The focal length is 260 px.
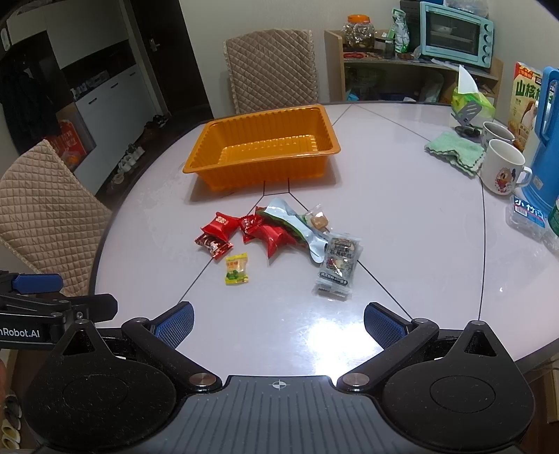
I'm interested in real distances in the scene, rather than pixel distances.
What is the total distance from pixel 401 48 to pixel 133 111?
8.789 ft

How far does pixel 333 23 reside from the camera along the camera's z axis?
3.362ft

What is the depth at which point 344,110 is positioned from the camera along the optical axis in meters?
0.644

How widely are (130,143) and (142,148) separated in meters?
0.171

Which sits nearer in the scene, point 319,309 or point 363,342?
point 363,342

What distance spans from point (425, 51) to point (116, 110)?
2.682 metres

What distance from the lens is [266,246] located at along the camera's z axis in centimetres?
38.5

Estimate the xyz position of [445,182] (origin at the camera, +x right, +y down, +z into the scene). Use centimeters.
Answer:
(31.6, -11.4, 41.6)

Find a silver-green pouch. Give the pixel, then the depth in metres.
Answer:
(293, 224), 0.354 metres

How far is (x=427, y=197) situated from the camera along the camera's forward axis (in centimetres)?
39.7

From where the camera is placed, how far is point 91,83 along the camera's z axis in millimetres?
1705

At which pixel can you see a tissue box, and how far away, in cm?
(470, 100), 48.6 cm

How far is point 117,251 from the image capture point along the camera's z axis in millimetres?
435

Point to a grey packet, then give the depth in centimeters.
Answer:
(337,265), 31.7 centimeters

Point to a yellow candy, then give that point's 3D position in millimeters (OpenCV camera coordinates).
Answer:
(237, 268), at (-57, 36, 351)

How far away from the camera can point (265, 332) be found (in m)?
0.303

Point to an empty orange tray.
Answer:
[266, 150]

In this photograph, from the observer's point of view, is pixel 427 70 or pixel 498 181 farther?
pixel 427 70

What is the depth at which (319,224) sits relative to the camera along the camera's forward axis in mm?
373

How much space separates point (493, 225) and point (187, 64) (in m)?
3.255

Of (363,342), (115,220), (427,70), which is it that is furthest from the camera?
(427,70)

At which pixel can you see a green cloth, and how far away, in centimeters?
(454, 152), 42.3 centimeters

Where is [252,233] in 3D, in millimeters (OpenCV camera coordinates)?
(-39, -12, 384)
